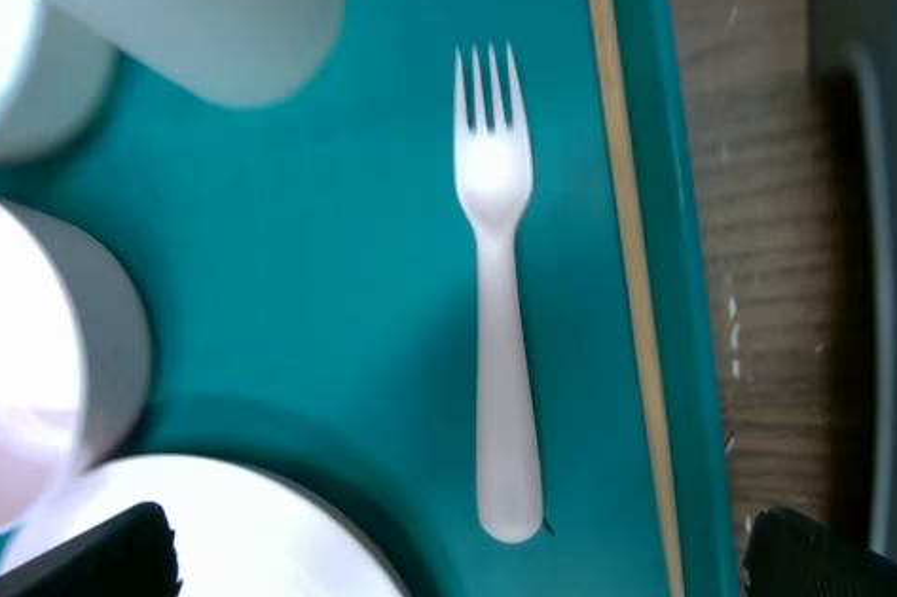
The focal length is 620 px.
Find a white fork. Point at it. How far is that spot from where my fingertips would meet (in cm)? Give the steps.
Where the fingertips would meet: at (459, 539), depth ≈ 9.5 cm
White fork: at (494, 162), depth ≈ 20.2 cm
Forward = object depth - fingertip depth = 20.2 - 9.5 = 10.7 cm
Right of the fingertips ≈ 1.1 cm
Down from the fingertips ≈ -8.5 cm
Straight-line distance = √(forward² + right² + down²) = √(10.7² + 1.1² + (-8.5)²) = 13.7 cm
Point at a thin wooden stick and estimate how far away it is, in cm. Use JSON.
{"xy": [615, 72], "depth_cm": 19.3}
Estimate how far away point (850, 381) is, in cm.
19.3
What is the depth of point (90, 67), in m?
0.21
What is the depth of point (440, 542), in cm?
22.0
